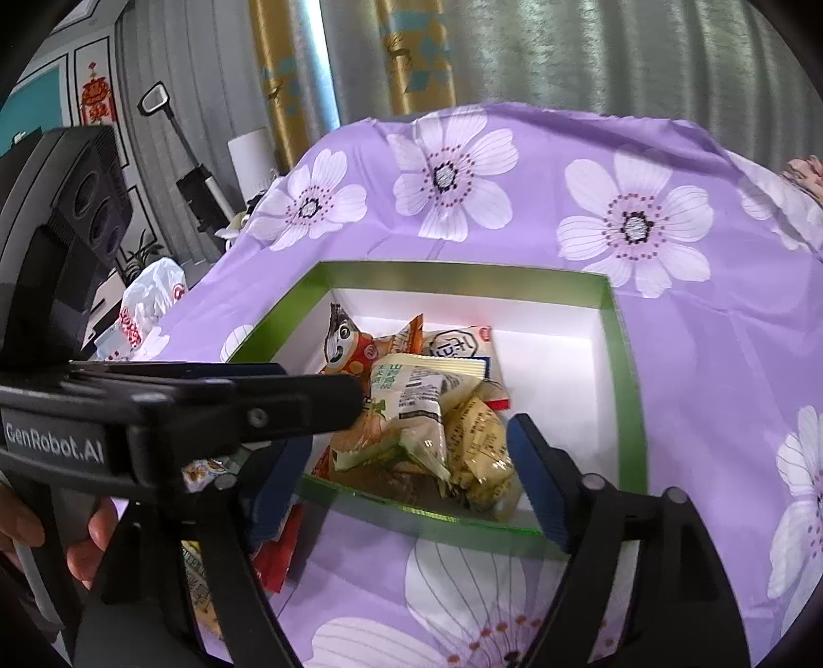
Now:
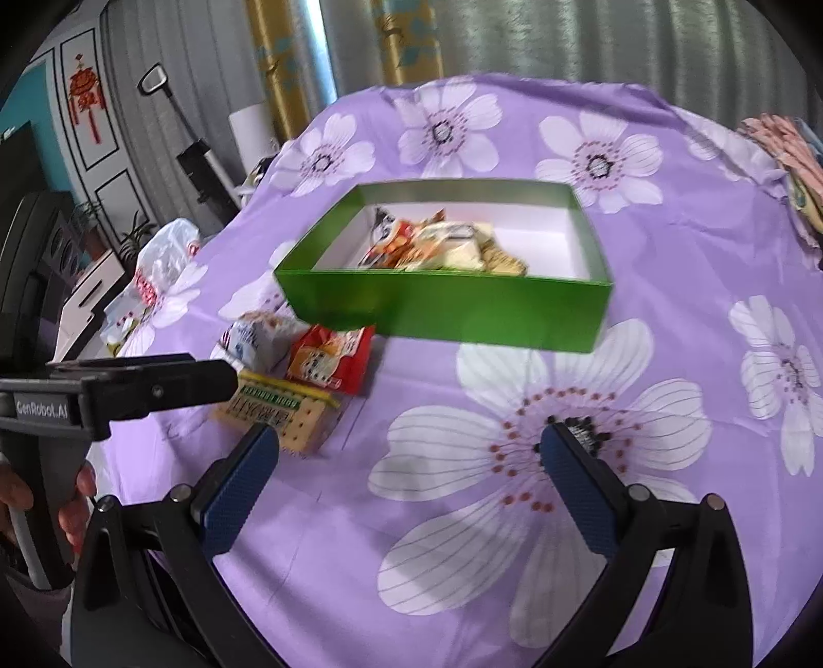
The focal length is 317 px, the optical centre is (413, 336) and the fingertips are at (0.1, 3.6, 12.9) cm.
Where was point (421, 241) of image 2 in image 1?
[373, 397]
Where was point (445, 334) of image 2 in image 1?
[396, 529]
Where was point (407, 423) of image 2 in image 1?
[334, 632]
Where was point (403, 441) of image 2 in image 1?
[327, 651]
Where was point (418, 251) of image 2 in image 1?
[364, 425]
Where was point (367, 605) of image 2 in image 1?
out of view
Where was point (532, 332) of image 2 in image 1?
[515, 541]
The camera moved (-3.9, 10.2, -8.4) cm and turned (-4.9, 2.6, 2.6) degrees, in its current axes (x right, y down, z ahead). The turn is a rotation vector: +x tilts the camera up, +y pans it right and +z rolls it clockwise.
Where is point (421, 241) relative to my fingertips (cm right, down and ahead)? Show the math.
Match in image 1: (373, 397)
Lens distortion: small
Without the rotation = (373, 397) rotated by (4.9, -2.6, -2.6) degrees = (361, 372)
Parallax in y = 372 - 241 = 131 px
Pixels from centre = 372 - 336 = 36 px
Depth = (focal length × move down - pixels from centre × move ahead) / parallax = (317 × 10.2 - 36 × (-8.4)) / 131 = (3233.4 - (-302.4)) / 131 = 3535.8 / 131 = 27.0 cm
Right of the camera ≈ 0.7 cm
Down from the camera ≈ -8.3 cm
Offset = (right, down, depth) - fingertips = (0.7, -8.3, 27.0) - (0.1, 3.6, 12.9) = (0.6, -11.9, 14.1) cm
Between the fingers? no
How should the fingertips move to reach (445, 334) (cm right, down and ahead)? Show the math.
Match in image 1: (396, 529)
Lens distortion: too large to triangulate
Depth ≈ 25.3 cm
Right of the camera = (x - centre x) × depth / focal length = (445 - 413) × 25.3 / 317 = 2.6 cm
Down from the camera = (y - centre y) × depth / focal length = (334 - 336) × 25.3 / 317 = -0.2 cm
Offset = (right, down, depth) - fingertips = (2.6, -0.2, 25.3) - (0.1, 3.6, 12.9) = (2.5, -3.8, 12.4) cm
Between the fingers? no
